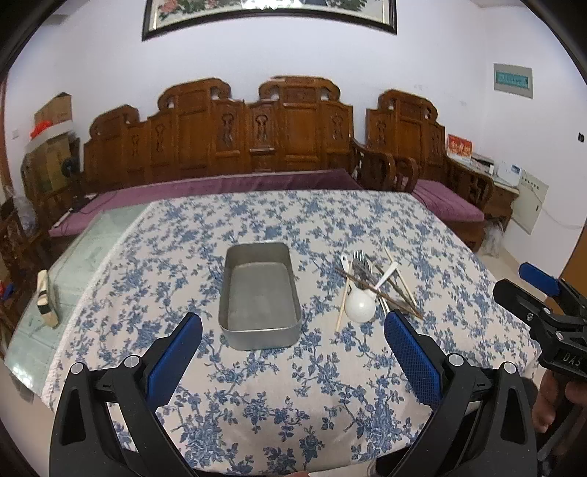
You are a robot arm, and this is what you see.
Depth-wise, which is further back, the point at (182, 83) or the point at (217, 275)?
point at (182, 83)
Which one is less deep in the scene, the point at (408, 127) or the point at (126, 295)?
point at (126, 295)
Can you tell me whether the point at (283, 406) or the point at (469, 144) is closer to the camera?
point at (283, 406)
